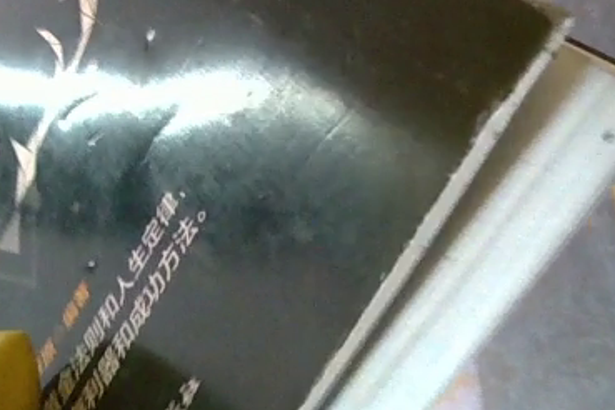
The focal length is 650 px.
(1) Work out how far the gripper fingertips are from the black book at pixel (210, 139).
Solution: 3.8 centimeters
